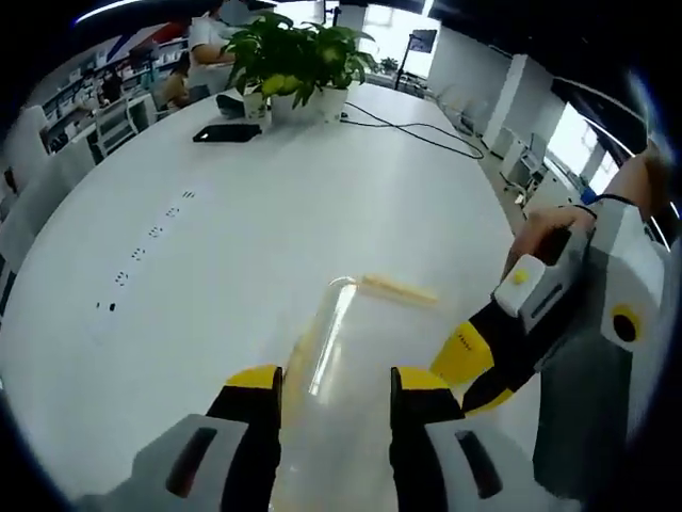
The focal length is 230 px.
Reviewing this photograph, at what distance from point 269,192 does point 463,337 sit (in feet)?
1.010

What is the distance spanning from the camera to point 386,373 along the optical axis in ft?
0.625

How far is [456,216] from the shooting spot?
1.161 feet

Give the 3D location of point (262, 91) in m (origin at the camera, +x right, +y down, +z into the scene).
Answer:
(-0.152, -0.352, 0.338)

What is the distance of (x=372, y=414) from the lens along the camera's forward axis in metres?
0.166

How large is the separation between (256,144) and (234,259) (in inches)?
12.03

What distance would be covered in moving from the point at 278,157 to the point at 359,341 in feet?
1.152

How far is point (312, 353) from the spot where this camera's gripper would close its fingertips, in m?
0.078

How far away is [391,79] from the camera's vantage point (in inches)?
99.10

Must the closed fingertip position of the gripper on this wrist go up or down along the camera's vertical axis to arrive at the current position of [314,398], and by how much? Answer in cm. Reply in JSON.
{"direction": "down", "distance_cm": 6.4}

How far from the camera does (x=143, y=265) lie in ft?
0.690

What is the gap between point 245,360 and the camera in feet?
0.587

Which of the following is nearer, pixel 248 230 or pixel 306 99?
pixel 248 230

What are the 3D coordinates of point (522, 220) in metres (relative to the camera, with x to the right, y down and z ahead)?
(2.327, -0.560, 2.078)

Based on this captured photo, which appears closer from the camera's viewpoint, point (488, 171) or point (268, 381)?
point (268, 381)

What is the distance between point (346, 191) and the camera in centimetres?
34.0

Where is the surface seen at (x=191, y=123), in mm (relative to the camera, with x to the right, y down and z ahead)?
(-464, -449, 496)

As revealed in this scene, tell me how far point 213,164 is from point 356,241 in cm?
31.0

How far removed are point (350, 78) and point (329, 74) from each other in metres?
0.060

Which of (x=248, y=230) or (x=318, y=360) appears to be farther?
(x=248, y=230)

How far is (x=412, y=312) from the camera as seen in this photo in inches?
9.18

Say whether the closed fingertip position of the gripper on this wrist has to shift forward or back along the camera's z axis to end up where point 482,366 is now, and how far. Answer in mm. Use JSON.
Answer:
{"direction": "back", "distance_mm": 33}

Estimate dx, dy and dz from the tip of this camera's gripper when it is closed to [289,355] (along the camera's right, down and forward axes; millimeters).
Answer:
(-41, 31, 65)

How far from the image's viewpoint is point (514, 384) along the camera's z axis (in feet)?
0.326

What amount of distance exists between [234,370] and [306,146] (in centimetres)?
42.2

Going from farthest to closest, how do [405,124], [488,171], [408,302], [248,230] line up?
[488,171]
[405,124]
[248,230]
[408,302]

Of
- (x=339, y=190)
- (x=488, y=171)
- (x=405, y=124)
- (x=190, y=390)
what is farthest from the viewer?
(x=488, y=171)
